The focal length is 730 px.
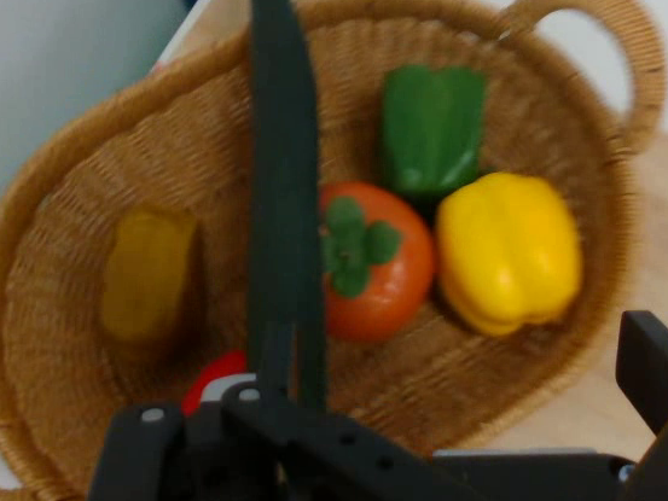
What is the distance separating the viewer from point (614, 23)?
36.5cm

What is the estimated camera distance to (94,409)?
1.376 feet

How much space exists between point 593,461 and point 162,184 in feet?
1.25

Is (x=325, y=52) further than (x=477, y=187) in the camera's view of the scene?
Yes

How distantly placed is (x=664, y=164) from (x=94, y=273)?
362 millimetres

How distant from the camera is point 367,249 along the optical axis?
37.5 centimetres

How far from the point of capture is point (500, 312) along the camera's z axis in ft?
1.25

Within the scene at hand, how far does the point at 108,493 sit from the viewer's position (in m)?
0.11

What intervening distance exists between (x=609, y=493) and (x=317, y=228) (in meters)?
0.25

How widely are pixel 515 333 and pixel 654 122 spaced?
0.13 meters

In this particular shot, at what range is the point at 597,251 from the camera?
39.2 centimetres

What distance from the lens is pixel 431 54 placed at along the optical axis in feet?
1.47

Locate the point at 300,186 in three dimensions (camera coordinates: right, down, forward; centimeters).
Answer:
(-1.6, -3.1, 35.5)

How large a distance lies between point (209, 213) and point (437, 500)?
379mm

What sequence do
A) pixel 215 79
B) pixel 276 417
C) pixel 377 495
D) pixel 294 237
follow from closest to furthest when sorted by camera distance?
pixel 377 495
pixel 276 417
pixel 294 237
pixel 215 79

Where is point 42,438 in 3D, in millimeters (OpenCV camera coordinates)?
(-150, 97, 381)

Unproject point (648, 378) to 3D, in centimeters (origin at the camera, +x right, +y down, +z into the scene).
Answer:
(7.1, 2.9, 16.5)

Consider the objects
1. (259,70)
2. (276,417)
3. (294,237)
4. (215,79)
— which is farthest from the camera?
(215,79)

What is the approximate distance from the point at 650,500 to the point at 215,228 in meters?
0.38

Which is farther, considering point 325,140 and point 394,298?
point 325,140

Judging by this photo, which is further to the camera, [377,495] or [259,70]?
[259,70]

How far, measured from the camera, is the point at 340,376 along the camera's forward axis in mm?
427

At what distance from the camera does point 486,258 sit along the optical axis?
1.244 ft
